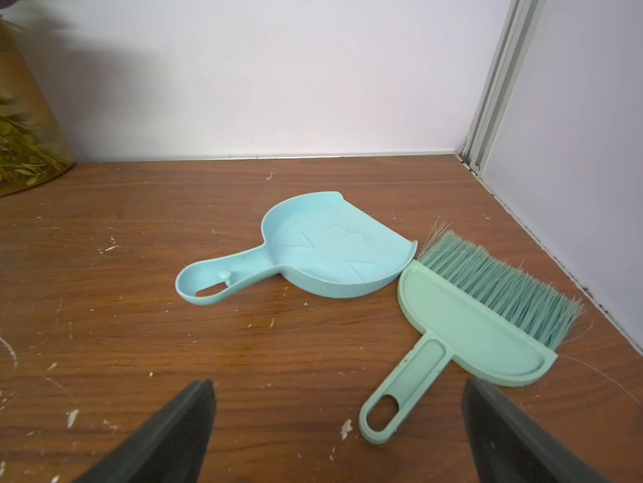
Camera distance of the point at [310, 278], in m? The distance from the camera to the point at [310, 278] comes out to 0.223 metres.
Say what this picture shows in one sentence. A light blue dustpan and a pale green hand brush lie on a brown wood-grain surface, with dark gripper fingers at the bottom edge.
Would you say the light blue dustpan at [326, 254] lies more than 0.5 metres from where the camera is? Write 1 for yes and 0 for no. 0
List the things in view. A light blue dustpan, a green brush, part of a yellowish container, a wood-grain surface, pale walls and two dark gripper fingers.
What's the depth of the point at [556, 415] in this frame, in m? The point at [556, 415] sits 0.166 metres from the camera.
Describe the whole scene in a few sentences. A brown wood-grain surface with scattered light specks sits in a corner between pale walls. A light blue dustpan lies near the middle with a green brush to its right, and part of a yellowish container with plant-like contents shows at the left edge. Two dark gripper fingers reach in from the bottom.
